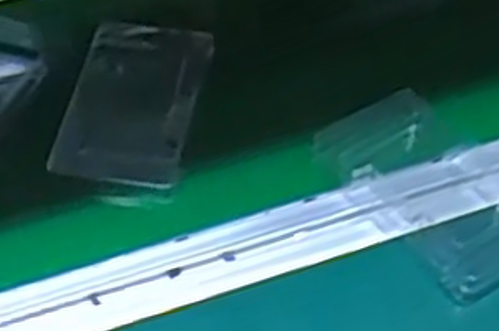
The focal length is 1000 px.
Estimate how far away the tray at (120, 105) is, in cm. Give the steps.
Edges: (154, 25), (108, 183)
Actual span ~ 9.6 cm
Span in pixels = sqrt((154 - 108)**2 + (183 - 25)**2) = 165 px
Distance from the camera = focal length * actual span / span in pixels = 1000 * 9.6 / 165 = 58.2 cm
